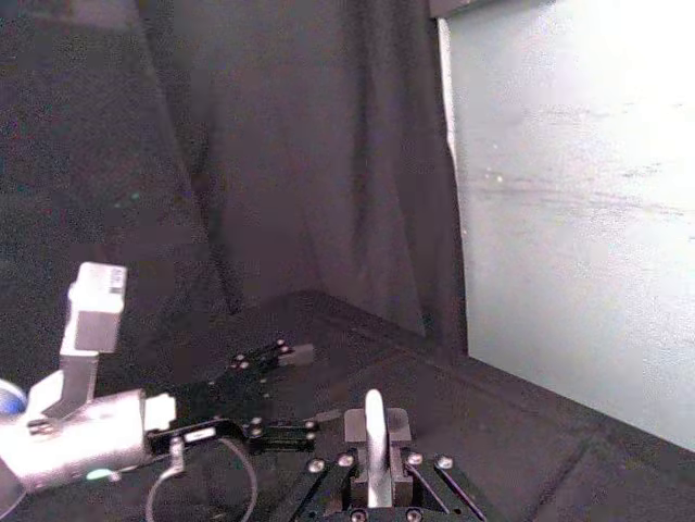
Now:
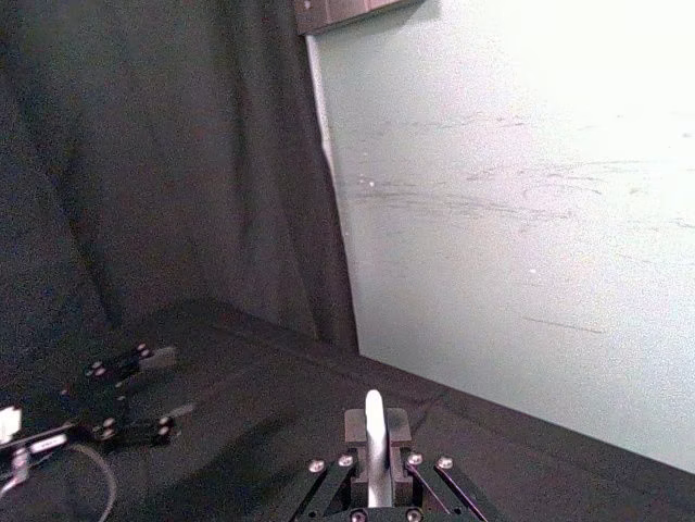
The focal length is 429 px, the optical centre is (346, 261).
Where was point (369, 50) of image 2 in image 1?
[510, 32]
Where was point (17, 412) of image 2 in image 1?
[172, 400]
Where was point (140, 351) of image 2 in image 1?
[280, 346]
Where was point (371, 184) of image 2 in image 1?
[499, 179]
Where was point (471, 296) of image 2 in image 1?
[613, 309]
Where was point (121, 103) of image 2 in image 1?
[252, 94]
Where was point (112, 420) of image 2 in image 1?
[260, 418]
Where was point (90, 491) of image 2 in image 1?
[228, 481]
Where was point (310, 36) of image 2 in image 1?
[442, 19]
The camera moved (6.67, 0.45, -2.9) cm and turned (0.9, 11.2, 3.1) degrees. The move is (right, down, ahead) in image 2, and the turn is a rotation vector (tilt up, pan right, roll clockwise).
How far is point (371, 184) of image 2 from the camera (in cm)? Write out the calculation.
Same point in image 1: (499, 179)
Lens distortion: small
Corrected for the turn = (499, 179) rotated by (-0.9, -11.2, -3.1) degrees = (405, 184)
Parallax in x = 405 − 371 = 34 px
Pixels from centre = 405 − 346 = 59 px
Depth = (focal length × move right − pixels from centre × move ahead) / parallax = (429 × 6.67 − 59 × (-2.9)) / 34 = (2861.43 − (-171.1)) / 34 = 3032.53 / 34 = 89.2 cm
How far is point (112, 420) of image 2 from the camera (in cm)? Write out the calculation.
Same point in image 1: (260, 418)
Lens distortion: small
Corrected for the turn = (260, 418) rotated by (-0.9, -11.2, -3.1) degrees = (177, 442)
Parallax in x = 177 − 112 = 65 px
Pixels from centre = 177 − 346 = -169 px
Depth = (focal length × move right − pixels from centre × move ahead) / parallax = (429 × 6.67 − (-169) × (-2.9)) / 65 = (2861.43 − 490.1) / 65 = 2371.33 / 65 = 36.5 cm
